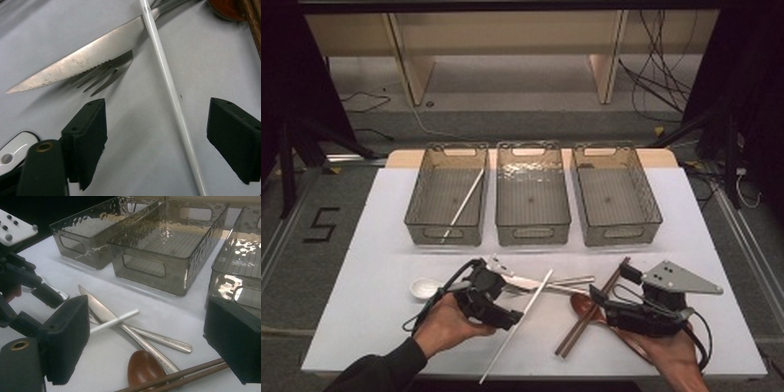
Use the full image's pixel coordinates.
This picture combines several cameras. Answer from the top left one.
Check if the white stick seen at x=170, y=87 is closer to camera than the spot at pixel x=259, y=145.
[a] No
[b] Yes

[a] No

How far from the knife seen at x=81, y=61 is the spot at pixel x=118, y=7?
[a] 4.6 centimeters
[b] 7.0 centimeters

[b] 7.0 centimeters

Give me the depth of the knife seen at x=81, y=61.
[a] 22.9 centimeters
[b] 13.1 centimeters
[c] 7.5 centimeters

[b] 13.1 centimeters

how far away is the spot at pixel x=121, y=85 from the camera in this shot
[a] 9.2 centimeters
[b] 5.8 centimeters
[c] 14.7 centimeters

[c] 14.7 centimeters

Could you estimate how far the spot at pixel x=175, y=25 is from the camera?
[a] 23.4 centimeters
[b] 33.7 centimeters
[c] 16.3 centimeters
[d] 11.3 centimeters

[c] 16.3 centimeters

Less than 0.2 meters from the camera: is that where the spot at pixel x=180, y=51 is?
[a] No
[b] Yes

[b] Yes

